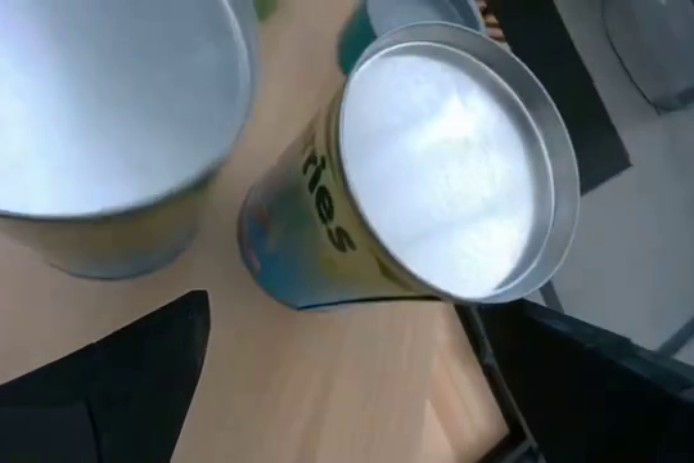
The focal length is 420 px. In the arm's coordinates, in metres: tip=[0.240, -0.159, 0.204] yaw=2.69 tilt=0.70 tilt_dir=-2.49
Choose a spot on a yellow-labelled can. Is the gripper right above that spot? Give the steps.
Yellow-labelled can: pixel (446, 193)
Spot straight below the gripper: (356, 306)
Gap right in the picture: about 0.009 m
Gap up in the picture: about 0.023 m
Picture right, in the arm's axes = (cos(yaw), sin(yaw)) = (cos(2.69), sin(2.69)) = (-0.900, 0.436)
Picture up, in the arm's axes = (-sin(yaw), cos(yaw)) = (-0.436, -0.900)
Move = gap right * picture right + gap up * picture up = 0.009 * (-0.900, 0.436) + 0.023 * (-0.436, -0.900) = (-0.018, -0.017) m
Goal = tip + move = (0.240, -0.159) + (-0.018, -0.017) = (0.222, -0.176) m
Length of the move = sqrt((-0.018)^2 + (-0.017)^2) = 0.025 m
Lined up (within 0.02 m)? 0.025 >= 0.02, so no
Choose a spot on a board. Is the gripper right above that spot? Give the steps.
Board: pixel (291, 360)
Spot straight below the gripper: (356, 306)
Gap right in the picture: about 0.005 m (as if seen from straight overhead; perspective puts the point's pixel left of the landing spot)
Gap up in the picture: about -0.015 m
Picture right, in the arm's axes = (cos(yaw), sin(yaw)) = (cos(2.69), sin(2.69)) = (-0.900, 0.436)
Picture up, in the arm's axes = (-sin(yaw), cos(yaw)) = (-0.436, -0.900)
Move = gap right * picture right + gap up * picture up = 0.005 * (-0.900, 0.436) + (-0.015) * (-0.436, -0.900) = (0.002, 0.016) m
Goal = tip + move = (0.240, -0.159) + (0.002, 0.016) = (0.242, -0.143) m
Length of the move = sqrt(0.002^2 + 0.016^2) = 0.016 m
Lined up (within 0.02 m)? 0.016 < 0.02, so yes
